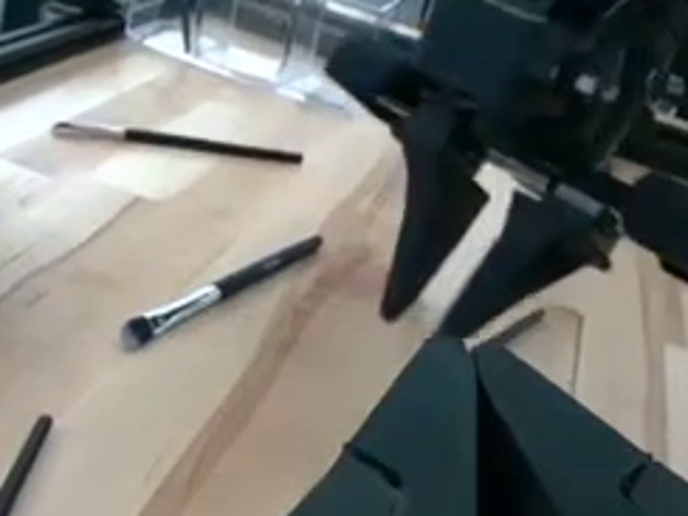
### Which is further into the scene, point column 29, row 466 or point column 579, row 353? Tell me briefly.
Point column 579, row 353 is further.

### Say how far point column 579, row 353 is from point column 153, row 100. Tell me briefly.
Looks like 21.9 centimeters.

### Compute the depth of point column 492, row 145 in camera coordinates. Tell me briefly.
31.4 centimeters from the camera.

